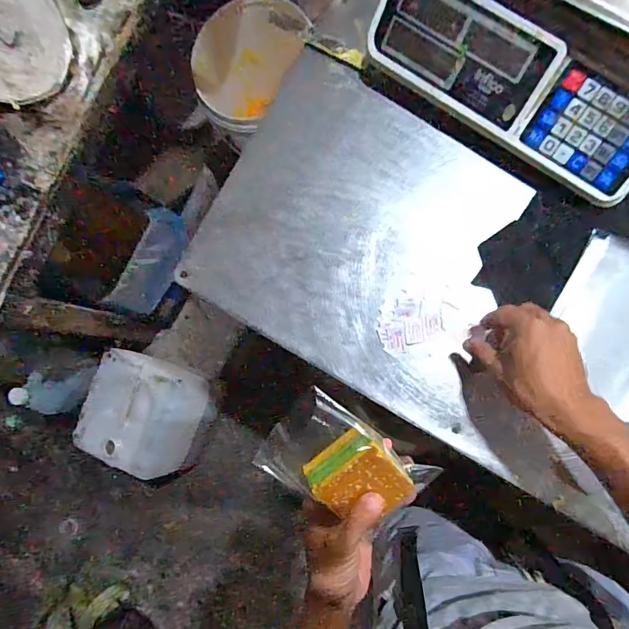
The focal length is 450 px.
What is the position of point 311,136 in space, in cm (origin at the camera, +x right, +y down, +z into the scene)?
(-0.1, -20.3, 56.7)

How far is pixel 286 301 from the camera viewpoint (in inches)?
21.72

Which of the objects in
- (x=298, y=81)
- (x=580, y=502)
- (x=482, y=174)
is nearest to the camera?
(x=580, y=502)

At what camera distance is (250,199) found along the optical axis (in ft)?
1.853

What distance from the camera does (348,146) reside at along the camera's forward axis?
564mm

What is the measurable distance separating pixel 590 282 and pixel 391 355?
23.1cm

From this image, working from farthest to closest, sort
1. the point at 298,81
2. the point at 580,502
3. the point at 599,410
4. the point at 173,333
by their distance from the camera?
the point at 173,333
the point at 298,81
the point at 580,502
the point at 599,410

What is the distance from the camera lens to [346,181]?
1.837ft

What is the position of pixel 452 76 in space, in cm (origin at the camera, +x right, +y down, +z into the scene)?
(15.1, -24.9, 52.1)

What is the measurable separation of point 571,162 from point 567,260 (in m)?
0.100

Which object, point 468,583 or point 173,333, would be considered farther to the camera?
point 173,333

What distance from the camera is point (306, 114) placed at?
0.573 meters

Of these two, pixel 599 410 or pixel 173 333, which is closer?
pixel 599 410

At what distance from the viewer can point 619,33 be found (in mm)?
448

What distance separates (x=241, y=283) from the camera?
56.0cm

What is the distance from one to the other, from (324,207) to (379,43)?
0.180m

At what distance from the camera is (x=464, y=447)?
1.618ft

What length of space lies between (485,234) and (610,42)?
195mm

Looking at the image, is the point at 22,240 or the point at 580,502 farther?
the point at 22,240

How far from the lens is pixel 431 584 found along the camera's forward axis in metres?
0.477

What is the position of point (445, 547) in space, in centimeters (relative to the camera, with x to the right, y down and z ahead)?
(18.3, 32.6, 57.2)

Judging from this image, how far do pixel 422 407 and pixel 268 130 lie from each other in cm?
37.4

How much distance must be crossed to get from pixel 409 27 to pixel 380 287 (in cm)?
27.2
